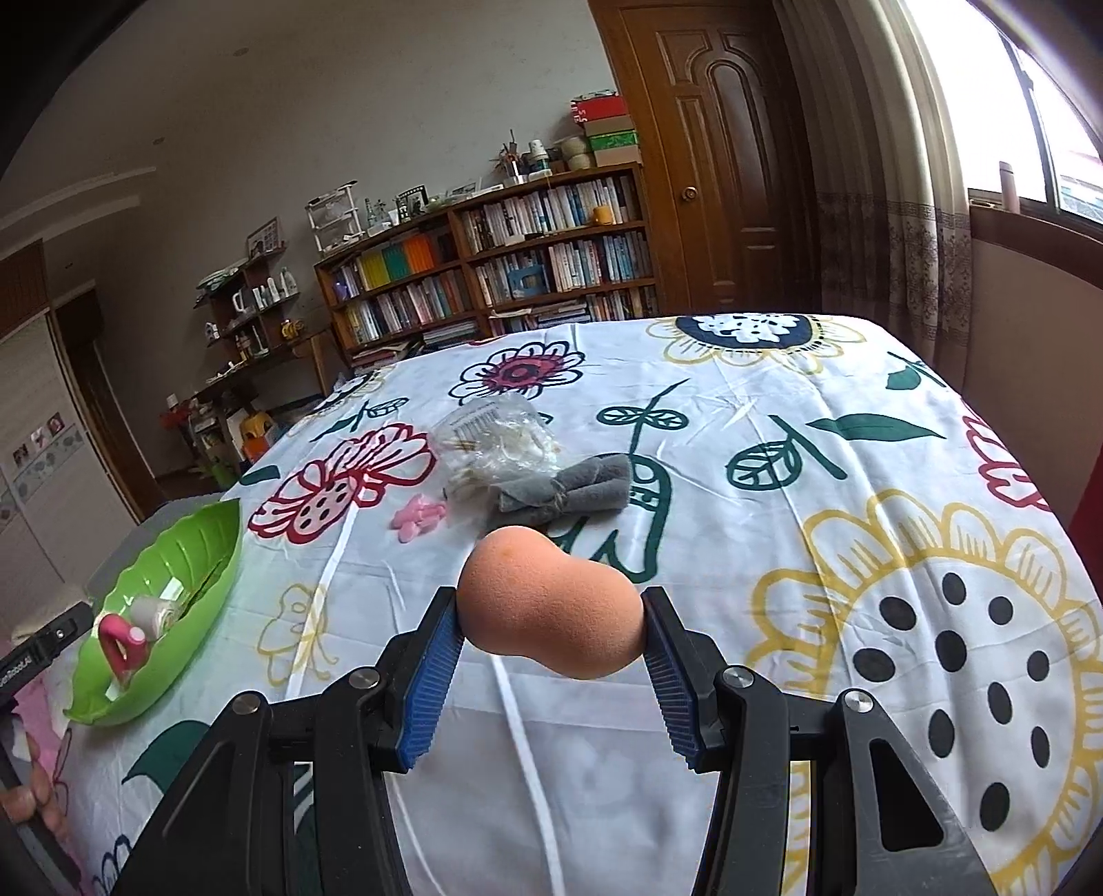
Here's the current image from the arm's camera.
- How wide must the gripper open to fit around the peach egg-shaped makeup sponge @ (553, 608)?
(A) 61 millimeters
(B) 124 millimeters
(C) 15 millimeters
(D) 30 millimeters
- D
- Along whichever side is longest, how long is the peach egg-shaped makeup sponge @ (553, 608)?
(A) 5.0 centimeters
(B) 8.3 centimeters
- A
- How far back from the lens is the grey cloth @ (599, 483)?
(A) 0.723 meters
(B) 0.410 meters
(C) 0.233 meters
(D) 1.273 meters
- C
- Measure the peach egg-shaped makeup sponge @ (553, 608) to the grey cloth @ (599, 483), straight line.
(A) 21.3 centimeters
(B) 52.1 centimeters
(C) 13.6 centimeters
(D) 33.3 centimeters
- C
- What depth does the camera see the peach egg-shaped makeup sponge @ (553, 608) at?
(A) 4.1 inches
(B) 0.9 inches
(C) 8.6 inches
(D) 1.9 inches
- A
